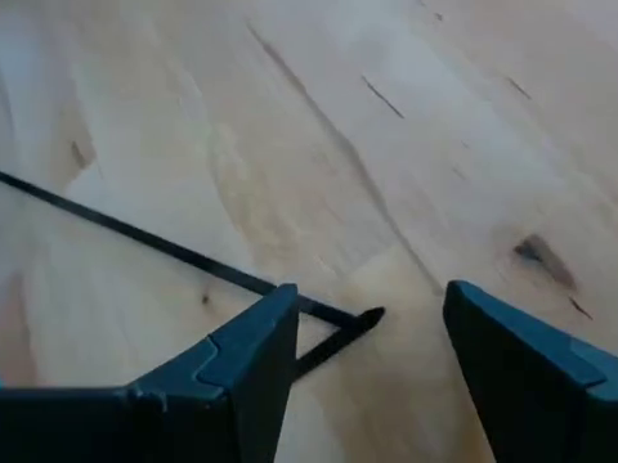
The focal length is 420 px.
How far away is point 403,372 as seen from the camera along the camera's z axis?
0.103 m

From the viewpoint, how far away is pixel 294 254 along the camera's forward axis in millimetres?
127

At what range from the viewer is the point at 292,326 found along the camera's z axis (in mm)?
92

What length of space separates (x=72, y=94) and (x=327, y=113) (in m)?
0.139

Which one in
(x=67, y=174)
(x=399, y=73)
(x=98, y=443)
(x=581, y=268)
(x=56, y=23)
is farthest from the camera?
(x=56, y=23)

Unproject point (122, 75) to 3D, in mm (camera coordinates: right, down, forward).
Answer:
(-82, -70, 191)

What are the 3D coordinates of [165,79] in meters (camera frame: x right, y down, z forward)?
(-0.059, -0.063, 0.177)

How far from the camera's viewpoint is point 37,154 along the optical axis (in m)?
0.203

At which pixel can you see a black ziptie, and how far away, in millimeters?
(147, 238), 157 millimeters

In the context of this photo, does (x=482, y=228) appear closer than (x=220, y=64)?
Yes

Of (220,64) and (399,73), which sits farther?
(220,64)

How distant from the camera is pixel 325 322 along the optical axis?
0.117m

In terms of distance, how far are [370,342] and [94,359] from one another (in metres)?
0.102

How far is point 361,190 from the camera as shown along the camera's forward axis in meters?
0.122

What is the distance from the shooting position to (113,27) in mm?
204

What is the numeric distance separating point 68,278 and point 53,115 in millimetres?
87

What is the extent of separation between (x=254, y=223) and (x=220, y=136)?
1.52 inches

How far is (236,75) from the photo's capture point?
0.521 ft
